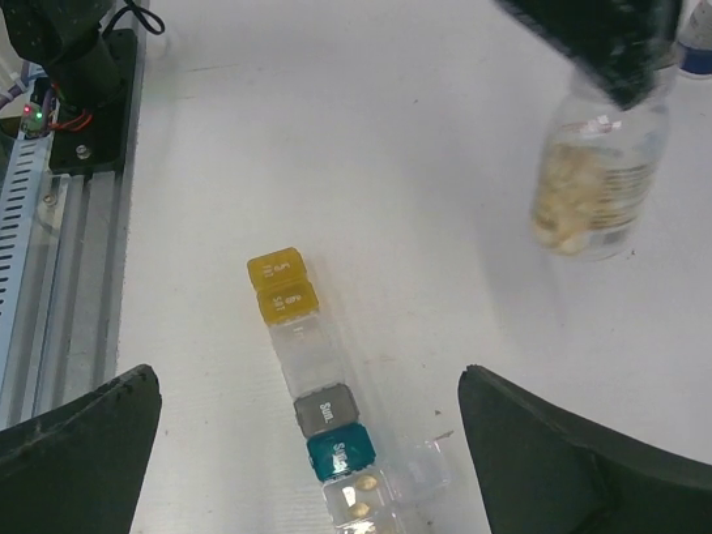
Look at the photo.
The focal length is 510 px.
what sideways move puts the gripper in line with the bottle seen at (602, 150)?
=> About 5.2 inches right.
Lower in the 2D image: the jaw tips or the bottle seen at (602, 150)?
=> In the 2D image, the jaw tips appear lower than the bottle seen at (602, 150).
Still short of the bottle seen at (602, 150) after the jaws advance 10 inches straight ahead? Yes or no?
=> No
